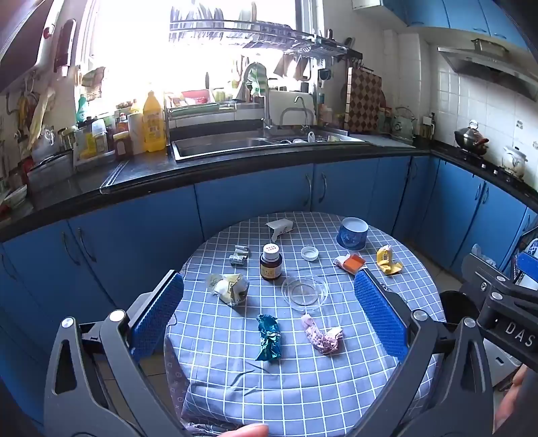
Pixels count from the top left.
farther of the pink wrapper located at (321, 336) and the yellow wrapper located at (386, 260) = the yellow wrapper
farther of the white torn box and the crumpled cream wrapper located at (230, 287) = the white torn box
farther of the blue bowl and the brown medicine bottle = the blue bowl
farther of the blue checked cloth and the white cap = the white cap
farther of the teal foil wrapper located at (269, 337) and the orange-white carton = the orange-white carton
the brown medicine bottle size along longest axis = 2.9 inches
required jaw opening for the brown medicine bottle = 1.7 inches
